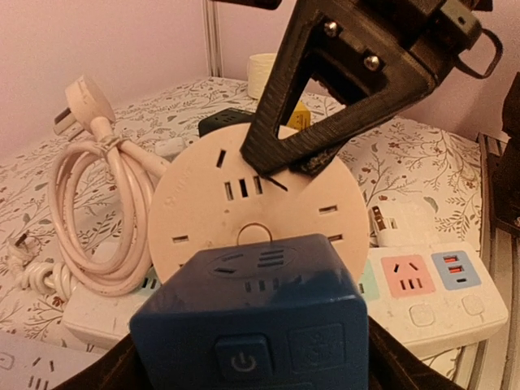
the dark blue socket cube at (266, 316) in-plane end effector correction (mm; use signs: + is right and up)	[2, 40]
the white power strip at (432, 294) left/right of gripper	right
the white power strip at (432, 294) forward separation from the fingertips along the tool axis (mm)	40
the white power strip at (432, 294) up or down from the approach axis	down
